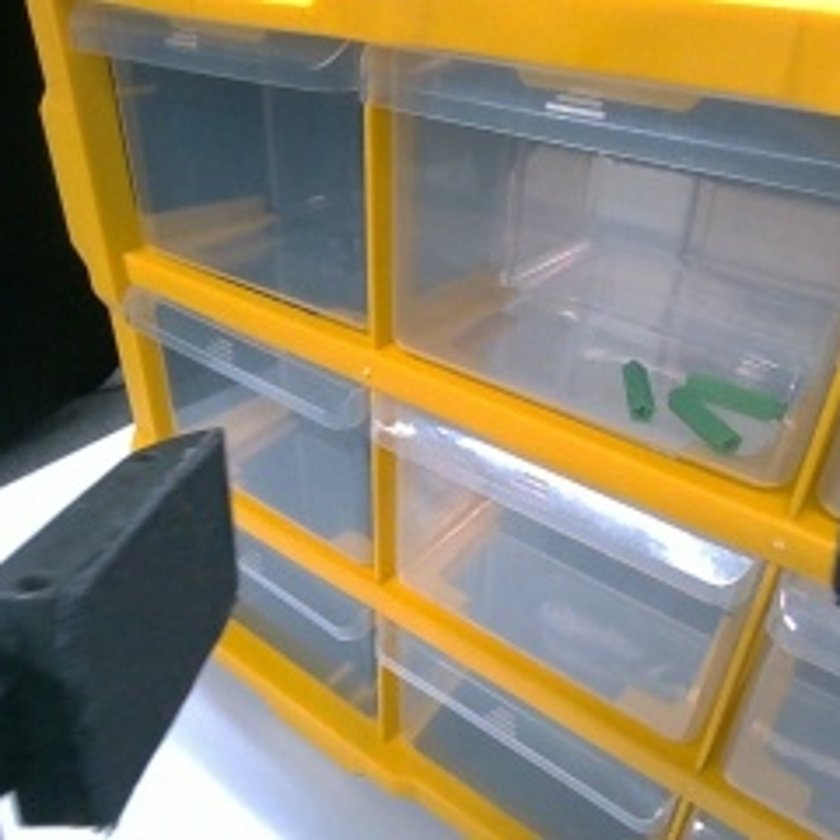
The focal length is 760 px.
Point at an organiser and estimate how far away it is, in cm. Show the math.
Location: (600, 586)
Opposite edges: (399, 510), (728, 657)
Apparent size = √((728 - 399)² + (657 - 510)²) = 360 px
True size ≈ 11.1 cm
Depth = focal length × true size / apparent size = 760 × 11.1 / 360 = 23.4 cm
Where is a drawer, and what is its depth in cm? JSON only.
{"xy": [638, 225], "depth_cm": 16.3}
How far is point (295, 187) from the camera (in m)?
0.220
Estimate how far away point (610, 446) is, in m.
0.189
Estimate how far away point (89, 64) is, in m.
0.241
